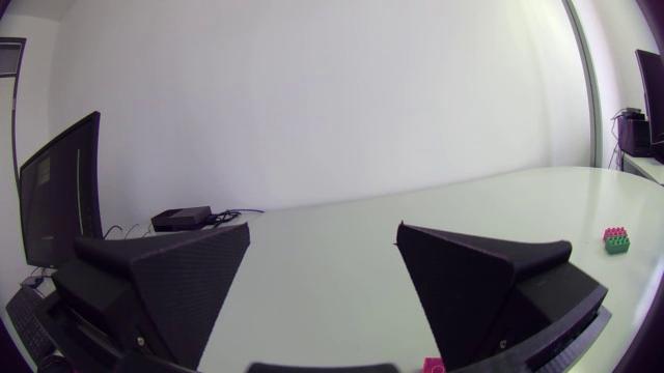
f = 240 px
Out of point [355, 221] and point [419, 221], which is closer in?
Point [419, 221] is closest.
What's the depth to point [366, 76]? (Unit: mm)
About 709 mm from the camera.
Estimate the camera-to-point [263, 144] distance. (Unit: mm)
About 779 mm from the camera.
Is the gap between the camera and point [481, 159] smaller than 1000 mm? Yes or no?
Yes
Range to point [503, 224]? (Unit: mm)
That's 399 mm.
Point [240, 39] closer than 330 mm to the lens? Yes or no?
No
